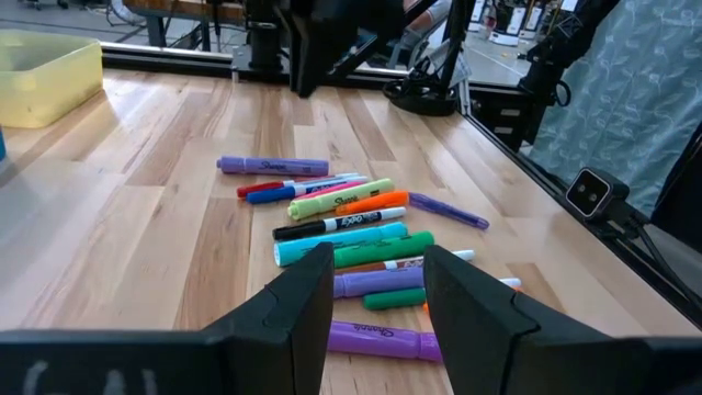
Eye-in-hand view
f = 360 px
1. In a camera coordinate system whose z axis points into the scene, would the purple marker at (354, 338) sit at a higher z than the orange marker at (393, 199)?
no
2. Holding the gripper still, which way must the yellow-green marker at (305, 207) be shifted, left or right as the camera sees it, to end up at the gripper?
right
